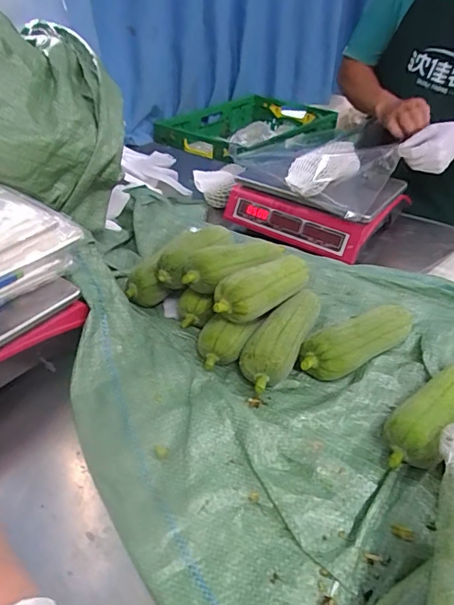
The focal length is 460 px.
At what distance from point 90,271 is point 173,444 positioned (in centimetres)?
27.8

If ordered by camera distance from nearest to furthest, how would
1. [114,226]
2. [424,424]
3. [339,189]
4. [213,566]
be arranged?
1. [213,566]
2. [424,424]
3. [114,226]
4. [339,189]

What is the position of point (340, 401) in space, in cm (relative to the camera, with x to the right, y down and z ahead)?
(14.2, 12.4, 57.2)

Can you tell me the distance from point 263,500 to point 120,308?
1.084 feet

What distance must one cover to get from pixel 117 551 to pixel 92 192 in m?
0.501

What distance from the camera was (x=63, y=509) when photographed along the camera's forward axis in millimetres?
458

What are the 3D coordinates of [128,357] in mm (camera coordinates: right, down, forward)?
(-134, 74, 618)

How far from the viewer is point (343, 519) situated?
0.458m

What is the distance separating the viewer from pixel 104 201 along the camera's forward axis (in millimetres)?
724

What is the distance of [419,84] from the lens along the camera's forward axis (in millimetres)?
1176

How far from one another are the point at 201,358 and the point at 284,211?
0.409 metres

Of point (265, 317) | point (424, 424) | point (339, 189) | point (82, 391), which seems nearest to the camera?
point (424, 424)

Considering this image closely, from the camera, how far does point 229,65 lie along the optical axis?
1.599 m

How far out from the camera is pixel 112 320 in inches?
25.43

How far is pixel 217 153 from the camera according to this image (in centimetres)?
145.7

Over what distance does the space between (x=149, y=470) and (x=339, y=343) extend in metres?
0.279

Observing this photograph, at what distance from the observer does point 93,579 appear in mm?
408

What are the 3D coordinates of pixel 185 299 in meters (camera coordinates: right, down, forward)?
(-0.061, -0.004, 0.659)

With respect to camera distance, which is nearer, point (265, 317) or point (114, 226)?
point (265, 317)

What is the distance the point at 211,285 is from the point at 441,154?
621 millimetres

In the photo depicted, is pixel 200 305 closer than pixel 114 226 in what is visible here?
Yes

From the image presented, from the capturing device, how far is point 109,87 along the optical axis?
0.691m

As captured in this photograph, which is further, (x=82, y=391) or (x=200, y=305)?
(x=200, y=305)
